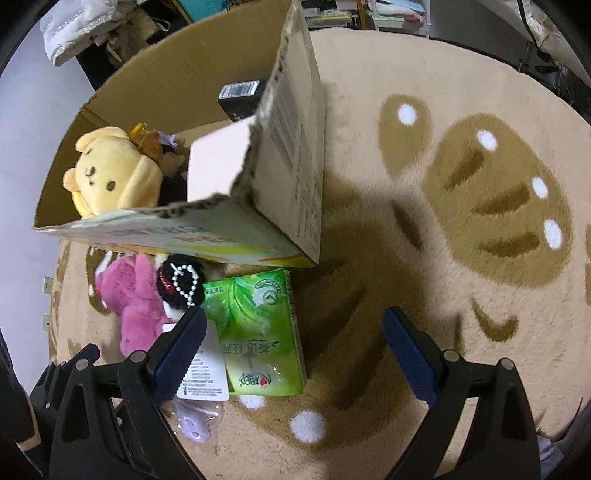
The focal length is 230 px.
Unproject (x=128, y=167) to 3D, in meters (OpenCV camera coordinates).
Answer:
(-0.107, -0.050, 0.112)

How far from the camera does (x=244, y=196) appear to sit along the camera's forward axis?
0.044 meters

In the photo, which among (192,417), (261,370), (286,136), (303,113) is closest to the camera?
(286,136)

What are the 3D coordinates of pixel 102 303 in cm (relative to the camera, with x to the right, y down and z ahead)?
(-23.6, 7.2, 19.9)

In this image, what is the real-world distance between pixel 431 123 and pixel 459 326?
6.25 inches

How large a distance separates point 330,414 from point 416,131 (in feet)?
0.719

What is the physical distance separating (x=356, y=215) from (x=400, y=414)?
13.9 centimetres

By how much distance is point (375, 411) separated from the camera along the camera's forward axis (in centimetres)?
11.3

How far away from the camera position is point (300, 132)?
0.083 meters

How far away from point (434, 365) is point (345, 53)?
304mm

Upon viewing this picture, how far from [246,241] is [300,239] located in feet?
0.075

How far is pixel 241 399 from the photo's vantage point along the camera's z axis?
14.0cm

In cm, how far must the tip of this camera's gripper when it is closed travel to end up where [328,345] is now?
3.4

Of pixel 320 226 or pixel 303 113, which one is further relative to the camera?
pixel 320 226

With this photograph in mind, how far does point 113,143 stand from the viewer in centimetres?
11.1

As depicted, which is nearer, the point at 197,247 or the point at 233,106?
the point at 197,247

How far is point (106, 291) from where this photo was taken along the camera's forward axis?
13.1 centimetres

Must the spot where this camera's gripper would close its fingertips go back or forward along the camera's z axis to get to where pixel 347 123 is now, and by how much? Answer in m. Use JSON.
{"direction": "forward", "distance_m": 0.036}

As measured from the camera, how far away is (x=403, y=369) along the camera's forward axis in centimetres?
8.0

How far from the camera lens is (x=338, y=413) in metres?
0.119

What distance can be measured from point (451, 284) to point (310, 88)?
145 mm

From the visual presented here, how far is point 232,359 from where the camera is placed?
116mm

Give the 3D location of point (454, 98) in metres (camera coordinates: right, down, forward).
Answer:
(0.155, -0.143, 0.145)

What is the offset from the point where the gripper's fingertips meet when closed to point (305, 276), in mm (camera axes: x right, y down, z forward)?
(6, -17, 17)

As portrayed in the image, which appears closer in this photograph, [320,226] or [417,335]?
[417,335]

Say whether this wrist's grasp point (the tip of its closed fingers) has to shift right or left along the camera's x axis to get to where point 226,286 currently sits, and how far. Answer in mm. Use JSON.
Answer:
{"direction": "left", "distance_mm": 40}

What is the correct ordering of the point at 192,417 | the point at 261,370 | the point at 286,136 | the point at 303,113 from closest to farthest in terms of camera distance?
1. the point at 286,136
2. the point at 303,113
3. the point at 261,370
4. the point at 192,417
